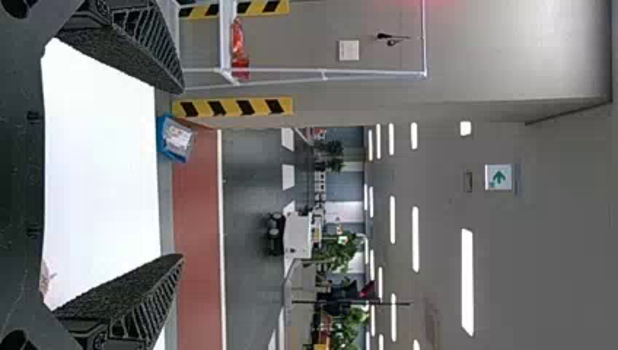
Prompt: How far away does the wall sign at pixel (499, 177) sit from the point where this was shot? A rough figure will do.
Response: about 2.8 m

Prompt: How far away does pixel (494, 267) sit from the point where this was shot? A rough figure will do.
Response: about 3.2 m

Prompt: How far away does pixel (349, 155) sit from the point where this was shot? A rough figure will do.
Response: about 11.0 m

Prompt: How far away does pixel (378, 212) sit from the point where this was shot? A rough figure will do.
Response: about 9.1 m

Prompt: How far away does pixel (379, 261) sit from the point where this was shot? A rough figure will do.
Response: about 9.2 m

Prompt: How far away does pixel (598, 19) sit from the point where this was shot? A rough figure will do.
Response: about 1.8 m

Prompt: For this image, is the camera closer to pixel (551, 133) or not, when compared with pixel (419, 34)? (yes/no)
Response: no

